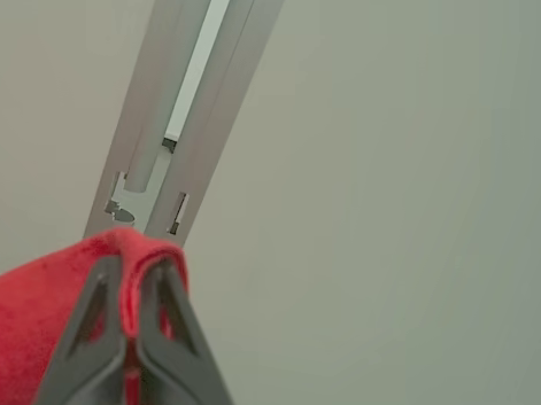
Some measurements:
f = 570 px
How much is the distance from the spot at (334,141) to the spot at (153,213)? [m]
Approx. 0.142 m

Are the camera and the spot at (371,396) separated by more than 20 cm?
Yes

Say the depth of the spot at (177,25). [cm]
Approx. 39.9 cm

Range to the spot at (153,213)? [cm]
Approx. 43.9 cm

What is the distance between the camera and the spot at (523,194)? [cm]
Approx. 45.1 cm

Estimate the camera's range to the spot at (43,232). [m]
Approx. 0.434 m

